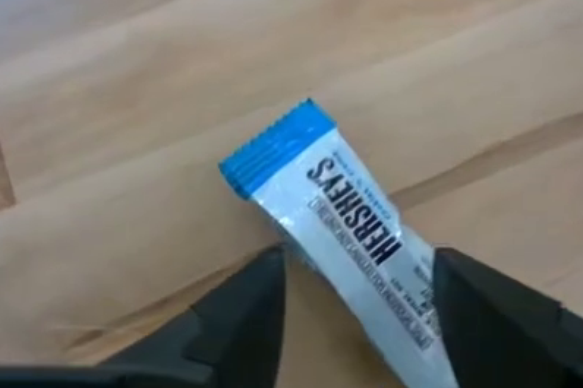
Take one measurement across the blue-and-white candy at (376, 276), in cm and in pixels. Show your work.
Actual span: about 2.5 cm
Endpoints: (345, 303), (421, 240)
Span in the image = sqrt((421 - 345)^2 + (303 - 240)^2) = 99 px
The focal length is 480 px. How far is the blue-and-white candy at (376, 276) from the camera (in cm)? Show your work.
Depth = focal length * actual span / span in the image = 480 * 2.5 / 99 = 12.1 cm
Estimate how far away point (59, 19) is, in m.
0.145
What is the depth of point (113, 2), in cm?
14.6
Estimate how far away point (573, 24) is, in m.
0.144
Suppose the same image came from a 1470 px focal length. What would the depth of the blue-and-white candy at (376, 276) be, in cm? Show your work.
Depth = focal length * actual span / span in the image = 1470 * 2.5 / 99 = 37.1 cm
